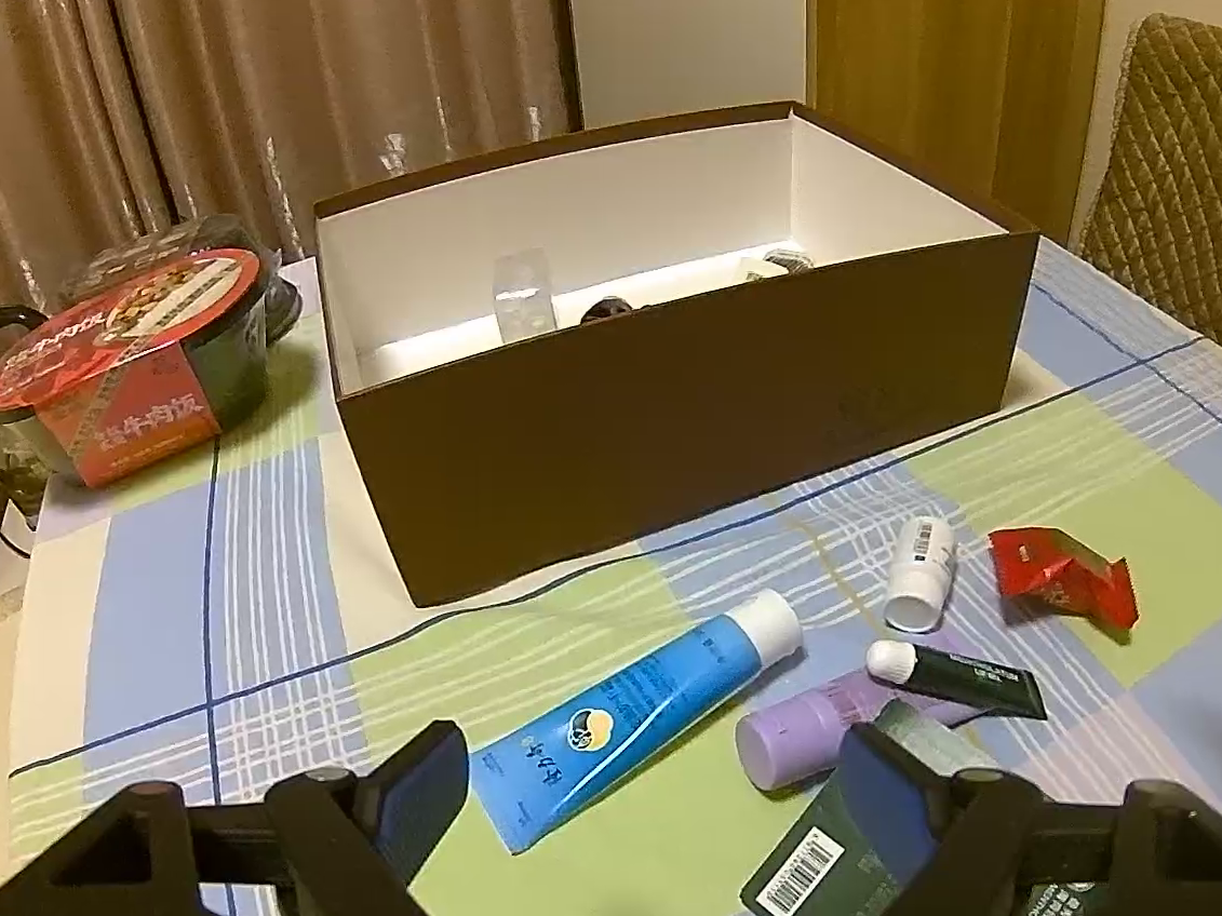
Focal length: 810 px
Horizontal move in the image needed to bring the open brown box located at (673, 414) to the dark lip-balm tube located at (965, 678): right.
For the red packet to get to the green carton located at (824, 878), it must be dragged across the image to the left.
If the blue tube located at (641, 716) were picked up and set down at the dark lip-balm tube located at (965, 678), it would have traveled across the image to the right.
Left/right direction to push the white bottle located at (922, 576) to the blue tube located at (641, 716): left.
In this photo, the way the purple bottle located at (814, 727) must go, left or right, to reach the red packet is right.
Toward the dark lip-balm tube located at (965, 678), the open brown box located at (673, 414) must move in the image in this vertical direction: down.
